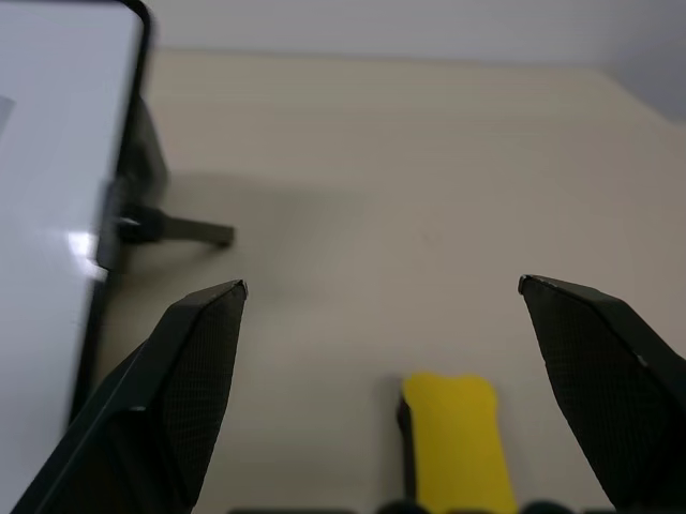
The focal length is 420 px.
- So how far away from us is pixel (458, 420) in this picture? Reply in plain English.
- The depth at pixel (458, 420) is 17.2 cm.
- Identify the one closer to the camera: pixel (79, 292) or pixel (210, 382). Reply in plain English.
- Comparing pixel (79, 292) and pixel (210, 382), the smaller distance from the camera belongs to pixel (210, 382).
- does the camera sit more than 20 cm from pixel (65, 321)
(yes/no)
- no
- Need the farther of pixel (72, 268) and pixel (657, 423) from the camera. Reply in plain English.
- As for pixel (72, 268) and pixel (657, 423), the farther away is pixel (72, 268).
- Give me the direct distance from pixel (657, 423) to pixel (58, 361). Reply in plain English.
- Between pixel (657, 423) and pixel (58, 361), the distance is 17.3 cm.
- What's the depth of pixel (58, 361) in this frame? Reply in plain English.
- Along the camera's viewing axis, pixel (58, 361) is 15.1 cm out.
